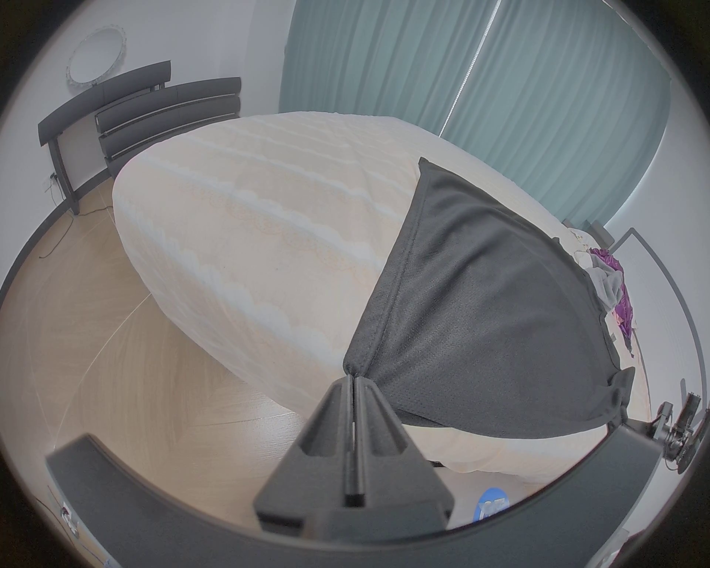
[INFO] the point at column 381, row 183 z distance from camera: 228 millimetres
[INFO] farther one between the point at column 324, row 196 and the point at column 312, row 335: the point at column 324, row 196
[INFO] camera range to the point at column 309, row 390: 131 millimetres
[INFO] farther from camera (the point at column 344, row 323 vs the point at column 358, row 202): the point at column 358, row 202
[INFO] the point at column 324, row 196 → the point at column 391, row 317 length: 131 millimetres
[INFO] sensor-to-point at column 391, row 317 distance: 117 millimetres
